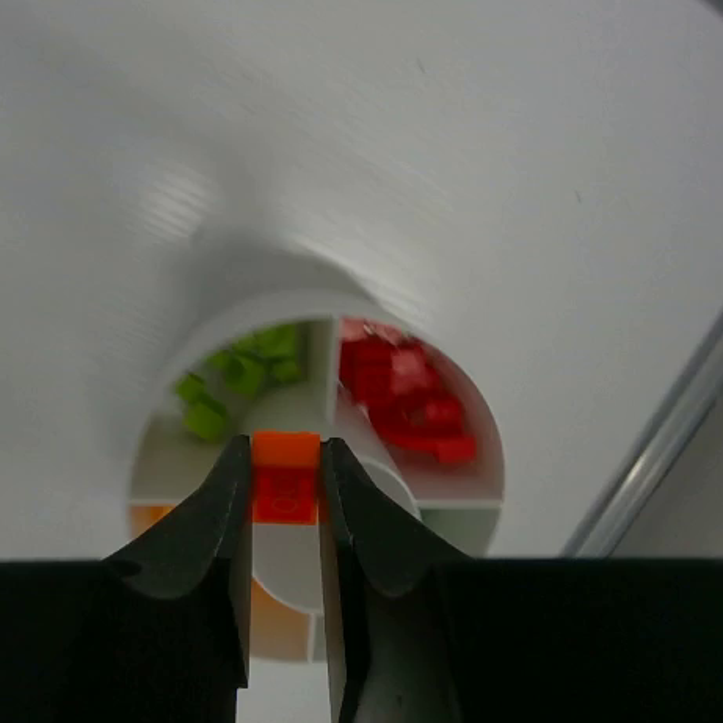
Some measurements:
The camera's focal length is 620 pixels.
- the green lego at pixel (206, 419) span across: 18 mm
